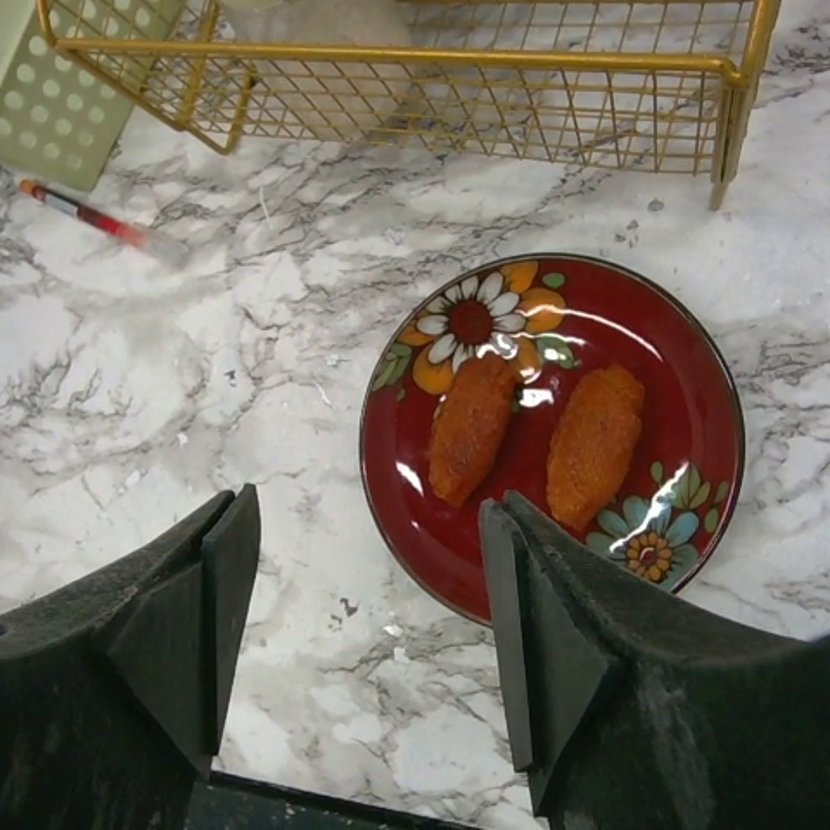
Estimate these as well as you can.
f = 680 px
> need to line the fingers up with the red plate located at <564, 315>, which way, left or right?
right
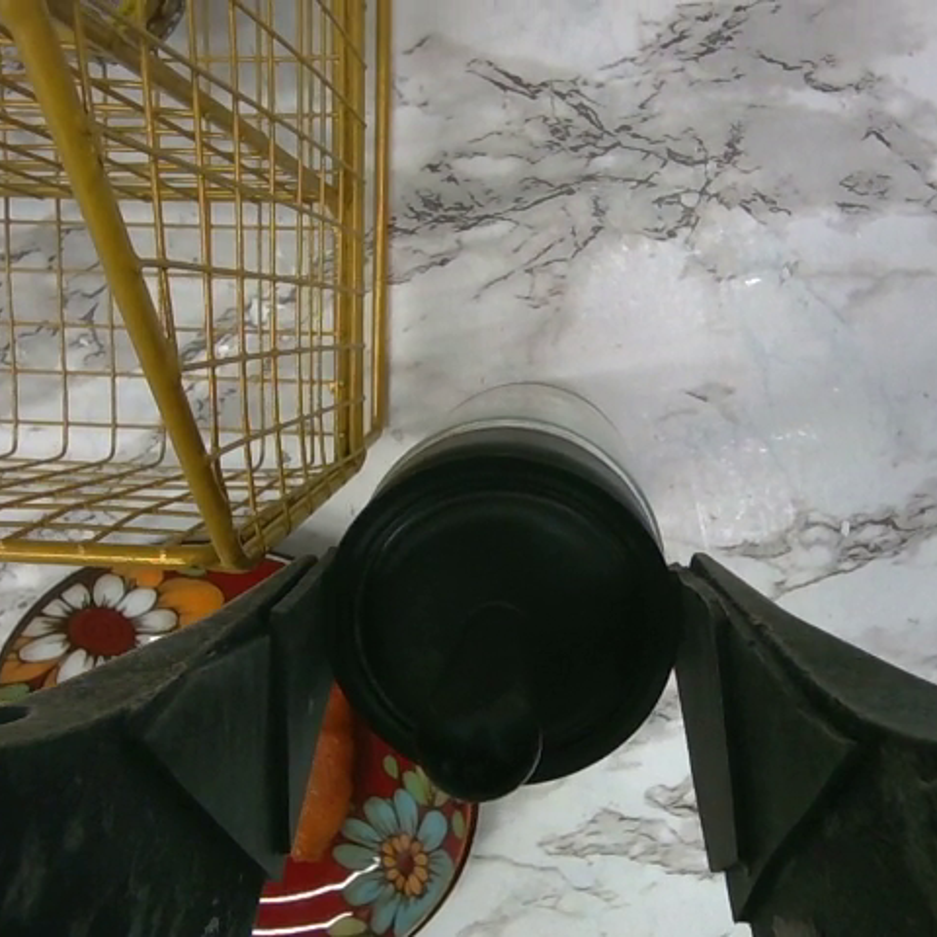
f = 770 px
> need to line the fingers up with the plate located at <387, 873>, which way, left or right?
left
